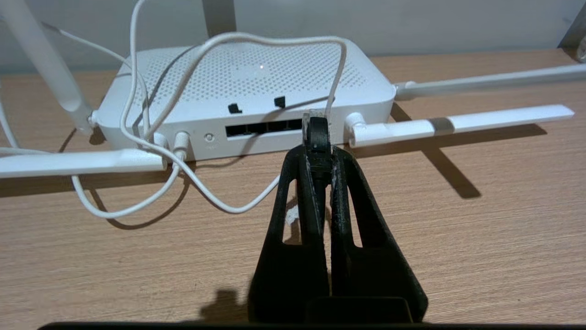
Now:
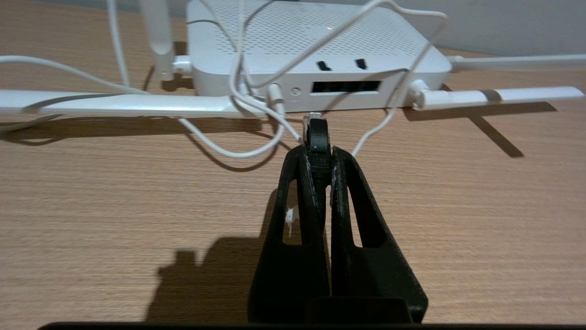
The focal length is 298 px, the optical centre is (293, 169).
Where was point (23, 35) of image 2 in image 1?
out of view
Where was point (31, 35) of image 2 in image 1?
out of view
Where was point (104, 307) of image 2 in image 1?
out of view
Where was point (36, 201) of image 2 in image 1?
out of view
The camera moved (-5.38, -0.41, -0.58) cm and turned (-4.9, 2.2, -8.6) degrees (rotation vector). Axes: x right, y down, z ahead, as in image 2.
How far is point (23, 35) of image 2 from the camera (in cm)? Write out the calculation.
Match in image 1: out of view, so can't triangulate
Depth by eye ≈ 27.5 cm
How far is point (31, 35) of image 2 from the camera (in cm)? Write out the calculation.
Match in image 1: out of view, so can't triangulate
Depth by eye ≈ 27.7 cm
